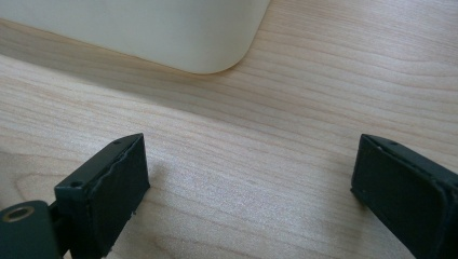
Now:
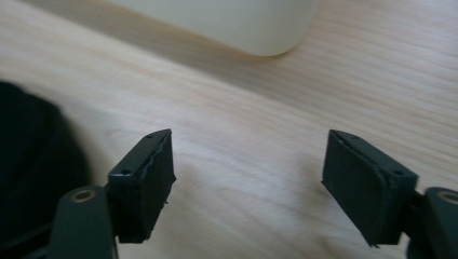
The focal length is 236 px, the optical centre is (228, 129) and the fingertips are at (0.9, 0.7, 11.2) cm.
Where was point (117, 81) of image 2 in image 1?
[34, 115]
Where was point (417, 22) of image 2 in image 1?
[365, 28]
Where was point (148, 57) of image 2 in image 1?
[75, 84]
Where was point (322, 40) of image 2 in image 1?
[270, 52]
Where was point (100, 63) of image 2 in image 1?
[15, 95]
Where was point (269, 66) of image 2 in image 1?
[214, 84]
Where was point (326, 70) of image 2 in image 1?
[277, 84]
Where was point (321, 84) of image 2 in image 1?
[272, 99]
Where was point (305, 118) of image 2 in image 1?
[256, 139]
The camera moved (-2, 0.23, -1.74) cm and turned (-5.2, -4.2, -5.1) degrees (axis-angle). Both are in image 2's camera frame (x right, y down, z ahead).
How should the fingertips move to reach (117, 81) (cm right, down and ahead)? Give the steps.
Match in image 1: (34, 115)
Lens distortion: small
Without the rotation = (34, 115) rotated by (5.2, 4.2, 5.1) degrees = (62, 79)
Parallax in x = 62 − 117 = -55 px
Pixels from centre = 62 − 228 = -166 px
Depth = (focal length × move right − pixels from centre × move ahead) / parallax = (236 × (-2) − (-166) × (-1.74)) / (-55) = (-472 − 288.84) / (-55) = -760.84 / (-55) = 13.8 cm
Right of the camera = (x − centre x) × depth / focal length = (117 − 228) × 13.8 / 236 = -6.5 cm
Down from the camera = (y − centre y) × depth / focal length = (81 − 129) × 13.8 / 236 = -2.8 cm
Offset = (right, down, depth) − fingertips = (-6.5, -2.8, 13.8) − (0.9, 0.7, 11.2) = (-7.4, -3.5, 2.6) cm
Would closing now pinch that exact spot? no
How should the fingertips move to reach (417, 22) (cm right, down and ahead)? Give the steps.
Match in image 1: (365, 28)
Lens distortion: small
Without the rotation = (365, 28) rotated by (5.2, 4.2, 5.1) degrees = (406, 11)
Parallax in x = 406 − 417 = -11 px
Pixels from centre = 406 − 228 = 178 px
Depth = (focal length × move right − pixels from centre × move ahead) / parallax = (236 × (-2) − 178 × (-1.74)) / (-11) = (-472 − (-309.72)) / (-11) = -162.28 / (-11) = 14.8 cm
Right of the camera ≈ 12.0 cm
Down from the camera ≈ -6.8 cm
Offset = (right, down, depth) − fingertips = (12.0, -6.8, 14.8) − (0.9, 0.7, 11.2) = (11.1, -7.5, 3.6) cm
Would closing now pinch that exact spot? no
